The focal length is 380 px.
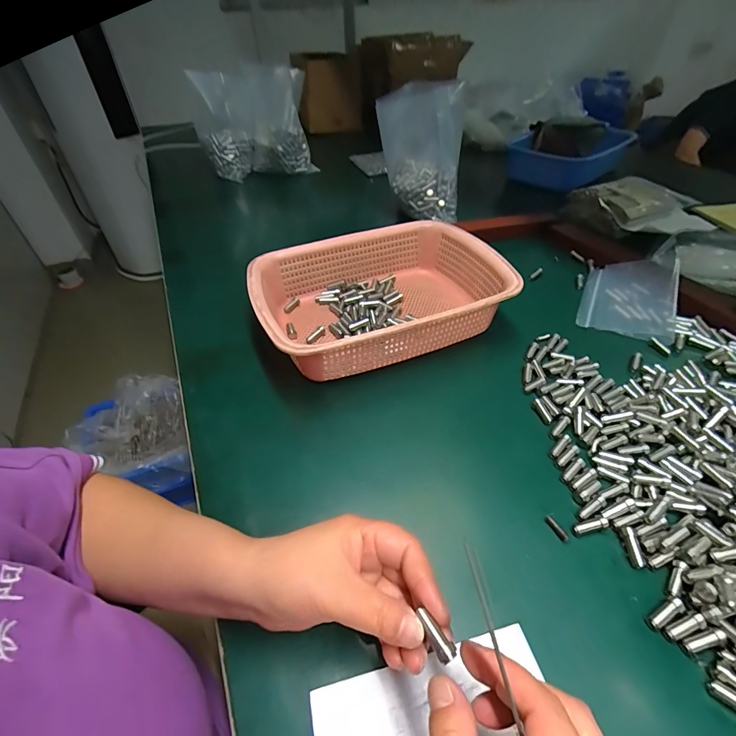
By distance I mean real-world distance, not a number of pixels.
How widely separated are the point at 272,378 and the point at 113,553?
9.00 inches

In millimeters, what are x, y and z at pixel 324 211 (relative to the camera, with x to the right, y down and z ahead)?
(-133, -483, 1180)

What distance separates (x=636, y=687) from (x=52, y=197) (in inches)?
102.56

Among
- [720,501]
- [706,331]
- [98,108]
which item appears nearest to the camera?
[720,501]

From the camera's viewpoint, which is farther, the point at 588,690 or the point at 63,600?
the point at 588,690

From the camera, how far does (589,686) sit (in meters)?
0.244

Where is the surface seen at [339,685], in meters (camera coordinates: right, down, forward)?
(-0.017, 0.192, 0.232)

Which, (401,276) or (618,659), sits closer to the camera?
(618,659)

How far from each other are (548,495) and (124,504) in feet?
1.108

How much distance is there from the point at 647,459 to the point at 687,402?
8.9 cm

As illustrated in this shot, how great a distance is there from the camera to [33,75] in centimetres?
162.5

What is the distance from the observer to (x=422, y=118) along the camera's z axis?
656mm

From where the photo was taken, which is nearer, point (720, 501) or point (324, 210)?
point (720, 501)

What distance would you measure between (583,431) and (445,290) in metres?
0.263

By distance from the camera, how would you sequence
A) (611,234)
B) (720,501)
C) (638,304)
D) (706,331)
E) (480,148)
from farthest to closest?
(480,148), (611,234), (638,304), (706,331), (720,501)

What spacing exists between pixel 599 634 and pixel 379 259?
19.02 inches

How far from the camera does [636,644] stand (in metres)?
0.253

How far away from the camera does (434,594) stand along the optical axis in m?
0.212

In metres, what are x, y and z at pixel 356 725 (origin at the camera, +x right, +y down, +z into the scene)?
(-0.007, 0.206, 0.221)

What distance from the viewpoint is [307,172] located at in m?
1.038

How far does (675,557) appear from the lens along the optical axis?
282mm

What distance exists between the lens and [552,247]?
0.651 meters

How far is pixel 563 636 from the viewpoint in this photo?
0.862ft
